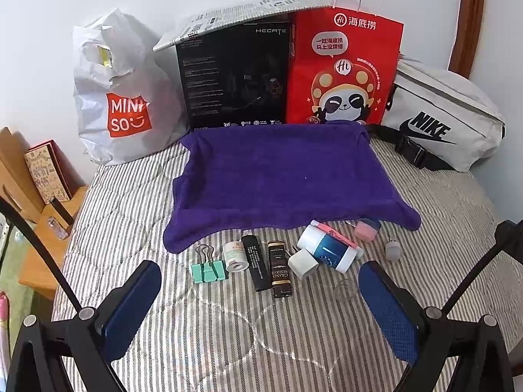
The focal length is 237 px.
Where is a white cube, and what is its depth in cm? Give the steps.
Location: (303, 263)
Edge pixels: (292, 271), (312, 255)
Span in pixels = sqrt((312 - 292)^2 + (271 - 255)^2) = 26 px
Physical span ≈ 3.1 cm
Depth = focal length * physical span / span in pixels = 237 * 3.1 / 26 = 28.3 cm
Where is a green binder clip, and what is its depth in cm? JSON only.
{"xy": [208, 271], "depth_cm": 28.5}
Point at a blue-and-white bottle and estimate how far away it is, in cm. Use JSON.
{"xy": [328, 249], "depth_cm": 28.2}
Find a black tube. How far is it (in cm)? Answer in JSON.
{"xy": [255, 263], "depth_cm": 29.4}
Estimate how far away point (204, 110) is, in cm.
45.3
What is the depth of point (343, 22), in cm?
32.6
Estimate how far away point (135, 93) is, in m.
0.322
